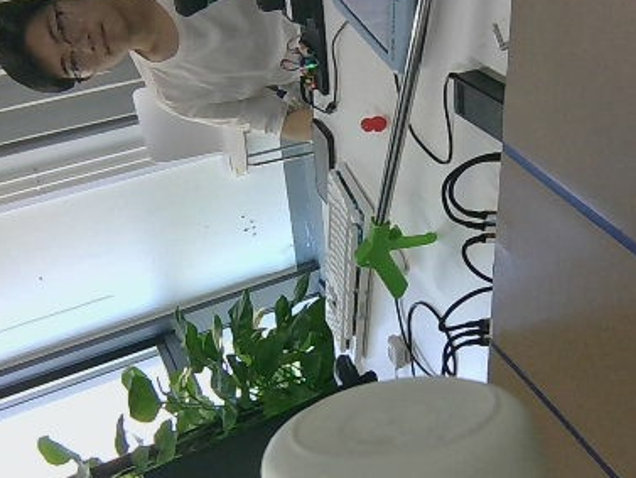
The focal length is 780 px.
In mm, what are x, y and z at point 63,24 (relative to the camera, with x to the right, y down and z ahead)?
(-452, -383, 1463)

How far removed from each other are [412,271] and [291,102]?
0.713 metres

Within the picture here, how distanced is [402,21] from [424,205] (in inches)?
10.41

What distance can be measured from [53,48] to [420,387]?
4.668 feet

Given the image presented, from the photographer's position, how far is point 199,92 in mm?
1675

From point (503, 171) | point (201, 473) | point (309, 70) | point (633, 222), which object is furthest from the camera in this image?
point (309, 70)

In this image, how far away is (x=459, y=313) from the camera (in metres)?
1.004

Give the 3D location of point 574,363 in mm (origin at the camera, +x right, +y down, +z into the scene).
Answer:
(230, 112, 685)

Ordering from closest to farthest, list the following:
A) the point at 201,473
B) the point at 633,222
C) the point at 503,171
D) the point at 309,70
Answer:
the point at 633,222
the point at 503,171
the point at 201,473
the point at 309,70

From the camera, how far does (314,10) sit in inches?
47.47

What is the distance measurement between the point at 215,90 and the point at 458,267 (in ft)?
2.773

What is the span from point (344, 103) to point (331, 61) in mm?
70

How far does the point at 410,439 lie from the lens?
14.8cm

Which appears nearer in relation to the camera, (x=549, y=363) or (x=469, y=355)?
(x=549, y=363)

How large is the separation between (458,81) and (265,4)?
1.622 feet

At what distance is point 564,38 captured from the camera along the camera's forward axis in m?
0.563

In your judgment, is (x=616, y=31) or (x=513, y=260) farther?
(x=513, y=260)

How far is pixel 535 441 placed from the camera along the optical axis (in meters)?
0.153

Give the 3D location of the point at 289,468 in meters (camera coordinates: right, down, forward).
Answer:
(-0.005, 0.044, 0.151)

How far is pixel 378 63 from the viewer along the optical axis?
105.4 centimetres

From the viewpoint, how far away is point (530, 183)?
2.174ft

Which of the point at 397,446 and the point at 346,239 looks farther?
the point at 346,239

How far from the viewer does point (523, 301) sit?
2.418ft
